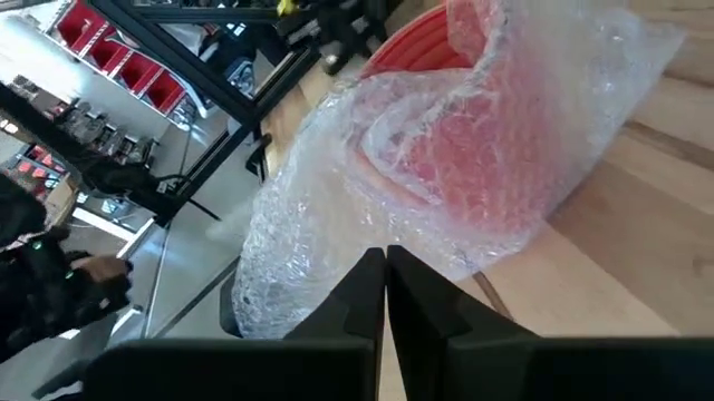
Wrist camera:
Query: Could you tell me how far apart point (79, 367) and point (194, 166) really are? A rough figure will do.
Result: 387 mm.
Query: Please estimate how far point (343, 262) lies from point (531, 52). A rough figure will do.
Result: 116 mm.
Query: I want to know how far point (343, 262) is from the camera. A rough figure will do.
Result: 172 mm.
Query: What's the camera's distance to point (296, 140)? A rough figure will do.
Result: 151 mm.
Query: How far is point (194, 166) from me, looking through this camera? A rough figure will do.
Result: 667 mm.
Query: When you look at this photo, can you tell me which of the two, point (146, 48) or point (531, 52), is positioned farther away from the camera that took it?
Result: Point (146, 48).
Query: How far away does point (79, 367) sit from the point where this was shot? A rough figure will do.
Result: 602 mm.
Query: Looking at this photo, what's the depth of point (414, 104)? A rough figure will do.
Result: 130 mm.
